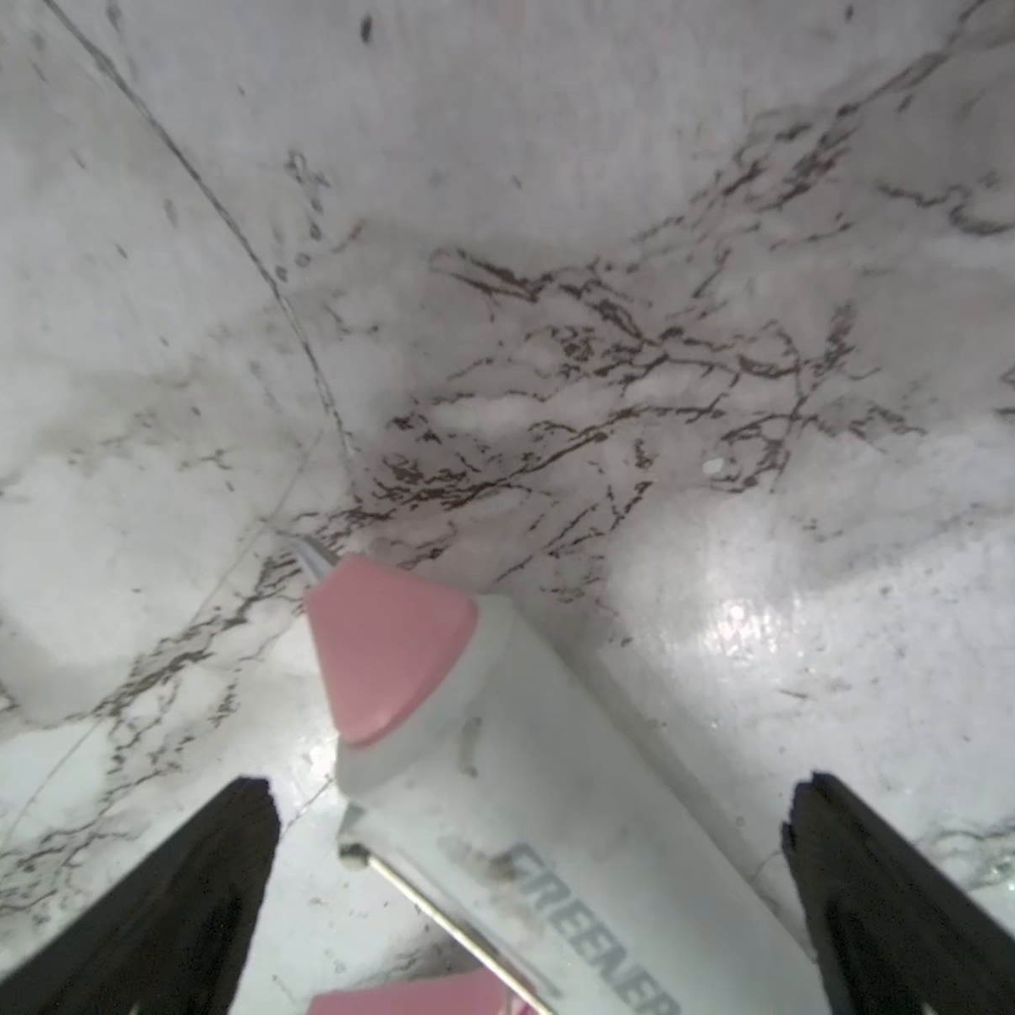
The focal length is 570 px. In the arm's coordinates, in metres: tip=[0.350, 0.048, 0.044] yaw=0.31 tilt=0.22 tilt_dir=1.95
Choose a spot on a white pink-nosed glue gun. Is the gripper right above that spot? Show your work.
White pink-nosed glue gun: pixel (533, 836)
Where the gripper would land: (536, 816)
Gap right in the picture ≈ 0.000 m
Gap up in the picture ≈ 0.001 m
Picture right, in the arm's axes = (cos(yaw), sin(yaw)) = (cos(0.31), sin(0.31)) = (0.952, 0.305)
Picture up, in the arm's axes = (-sin(yaw), cos(yaw)) = (-0.305, 0.952)
Move = gap right × picture right + gap up × picture up = 0.000 × (0.952, 0.305) + 0.001 × (-0.305, 0.952) = (0.000, 0.001) m
Target = tip + move = (0.350, 0.048) + (0.000, 0.001) = (0.350, 0.049) m
Distance to move = √(0.000² + 0.001²) = 0.001 m
Lined up (within 0.02 m)? 0.001 < 0.02, so yes
